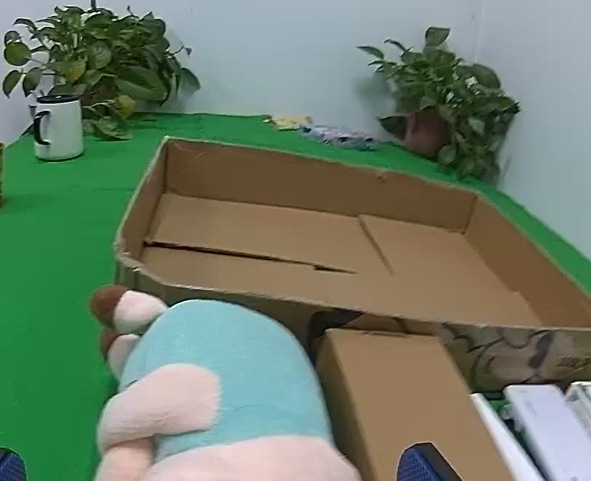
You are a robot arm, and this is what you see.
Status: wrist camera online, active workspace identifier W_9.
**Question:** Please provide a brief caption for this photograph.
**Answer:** Plush toy beside cardboard boxes on green surface

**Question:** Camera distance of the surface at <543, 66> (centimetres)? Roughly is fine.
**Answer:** 95

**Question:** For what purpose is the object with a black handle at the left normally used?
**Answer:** It is normally used for holding drinks.

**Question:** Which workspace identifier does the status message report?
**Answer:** W_9

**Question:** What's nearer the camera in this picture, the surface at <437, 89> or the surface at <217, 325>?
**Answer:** surface at <217, 325>

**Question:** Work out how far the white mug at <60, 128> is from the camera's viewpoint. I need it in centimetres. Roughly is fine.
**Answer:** 71

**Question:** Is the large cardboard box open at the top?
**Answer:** Yes, it is open.

